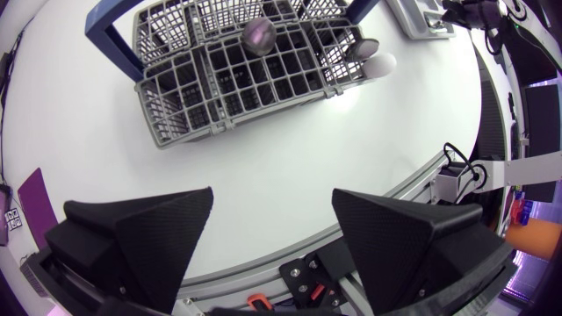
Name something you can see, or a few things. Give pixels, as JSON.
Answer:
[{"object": "basket", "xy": [237, 75]}]

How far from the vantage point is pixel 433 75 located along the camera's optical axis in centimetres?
33.6

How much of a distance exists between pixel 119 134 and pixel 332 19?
1.066ft

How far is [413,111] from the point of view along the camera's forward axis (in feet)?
1.06

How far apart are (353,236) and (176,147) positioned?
0.25 m

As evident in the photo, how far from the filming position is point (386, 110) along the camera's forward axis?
12.23 inches

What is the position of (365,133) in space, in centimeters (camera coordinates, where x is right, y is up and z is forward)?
(15.3, 1.6, 30.4)

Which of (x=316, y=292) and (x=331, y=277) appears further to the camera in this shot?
(x=316, y=292)

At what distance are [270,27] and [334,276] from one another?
0.28m

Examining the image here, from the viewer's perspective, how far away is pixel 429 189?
11.46 inches

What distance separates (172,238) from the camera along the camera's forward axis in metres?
0.07

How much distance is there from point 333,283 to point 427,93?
41.2 centimetres

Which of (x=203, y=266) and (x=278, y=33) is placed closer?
(x=278, y=33)

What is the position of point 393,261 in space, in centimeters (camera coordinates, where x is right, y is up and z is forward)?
(3.9, -3.8, 4.7)

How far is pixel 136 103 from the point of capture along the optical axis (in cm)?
24.6

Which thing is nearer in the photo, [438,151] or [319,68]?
[319,68]

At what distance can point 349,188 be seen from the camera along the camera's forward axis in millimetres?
301

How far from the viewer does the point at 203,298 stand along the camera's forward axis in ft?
0.76
